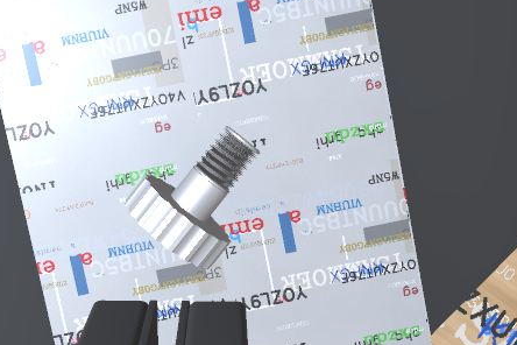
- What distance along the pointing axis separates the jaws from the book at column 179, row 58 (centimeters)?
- approx. 12.7 centimeters
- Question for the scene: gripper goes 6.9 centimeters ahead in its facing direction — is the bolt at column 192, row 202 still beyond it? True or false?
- true
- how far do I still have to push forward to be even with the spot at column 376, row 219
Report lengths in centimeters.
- approx. 11.7 centimeters
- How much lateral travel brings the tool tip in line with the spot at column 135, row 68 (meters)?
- left by 0.023 meters
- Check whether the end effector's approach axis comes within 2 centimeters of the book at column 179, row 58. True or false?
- false
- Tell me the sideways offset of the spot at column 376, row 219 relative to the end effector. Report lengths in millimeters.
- right by 69 millimeters
